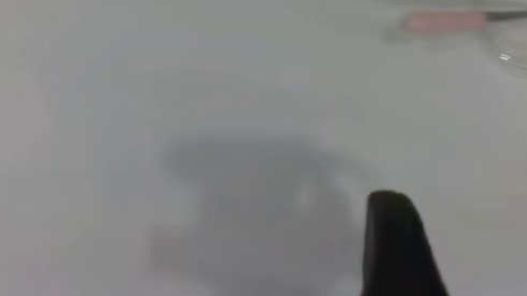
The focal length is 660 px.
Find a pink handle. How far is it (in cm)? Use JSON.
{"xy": [418, 23], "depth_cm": 46.0}
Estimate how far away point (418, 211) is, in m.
0.110
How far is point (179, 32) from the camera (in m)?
0.463
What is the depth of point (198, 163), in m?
0.449
